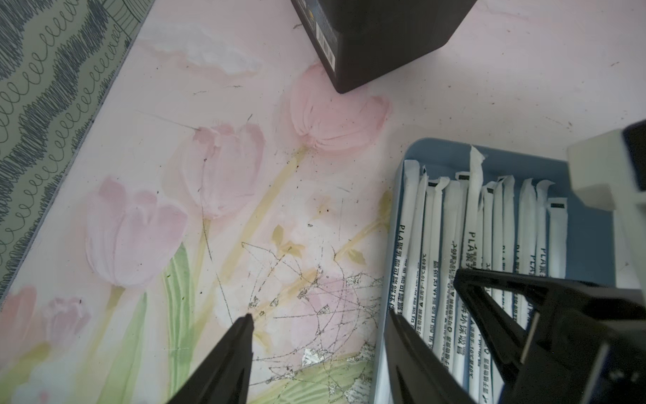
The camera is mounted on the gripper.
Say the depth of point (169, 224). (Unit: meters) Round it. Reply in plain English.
Measured from the camera, point (169, 224) is 0.24 m away.

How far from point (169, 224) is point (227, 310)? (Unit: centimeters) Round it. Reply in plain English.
A straight line from point (227, 310) to point (169, 224) would be 10 cm long.

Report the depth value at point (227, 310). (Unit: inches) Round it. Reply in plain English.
From the viewpoint of this photo, point (227, 310) is 9 in away.

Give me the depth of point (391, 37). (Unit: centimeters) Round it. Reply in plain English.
Point (391, 37) has a depth from the camera of 21 cm.

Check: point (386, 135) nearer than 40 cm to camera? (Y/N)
Y.

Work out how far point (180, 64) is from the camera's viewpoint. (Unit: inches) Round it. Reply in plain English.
The distance between the lens and point (180, 64) is 11 in.

